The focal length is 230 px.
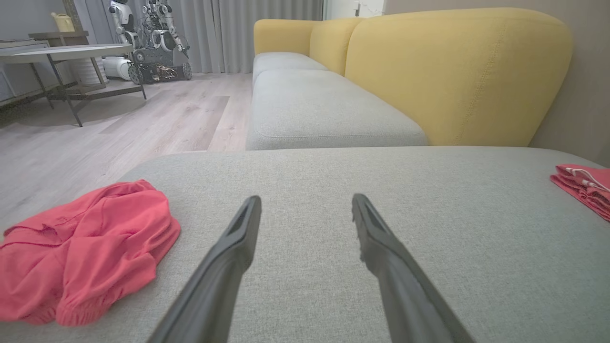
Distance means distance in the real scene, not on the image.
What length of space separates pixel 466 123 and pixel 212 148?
118.5 centimetres

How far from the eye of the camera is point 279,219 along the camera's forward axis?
0.980ft

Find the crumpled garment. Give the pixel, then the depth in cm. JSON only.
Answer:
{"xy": [91, 247], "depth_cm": 19.7}

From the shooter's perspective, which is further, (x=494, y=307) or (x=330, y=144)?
(x=330, y=144)

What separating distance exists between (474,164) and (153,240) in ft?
1.75

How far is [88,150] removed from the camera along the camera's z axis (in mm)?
1239

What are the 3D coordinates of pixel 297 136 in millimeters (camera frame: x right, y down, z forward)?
(-22, -130, 655)

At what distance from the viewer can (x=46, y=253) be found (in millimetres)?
206

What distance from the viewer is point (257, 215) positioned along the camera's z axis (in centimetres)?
9.8

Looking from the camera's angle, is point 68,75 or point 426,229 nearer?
point 426,229

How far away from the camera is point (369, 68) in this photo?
1206 mm

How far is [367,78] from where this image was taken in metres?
1.23

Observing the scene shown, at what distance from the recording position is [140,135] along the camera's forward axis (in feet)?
4.68

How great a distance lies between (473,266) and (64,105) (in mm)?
2909

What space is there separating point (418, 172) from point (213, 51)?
12.366ft

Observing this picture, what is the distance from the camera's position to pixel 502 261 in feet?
0.84

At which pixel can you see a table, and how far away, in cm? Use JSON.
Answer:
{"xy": [66, 52], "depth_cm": 137.4}

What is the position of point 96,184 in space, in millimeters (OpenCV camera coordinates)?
(-913, 9, 983)

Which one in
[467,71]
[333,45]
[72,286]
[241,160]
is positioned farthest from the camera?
[333,45]
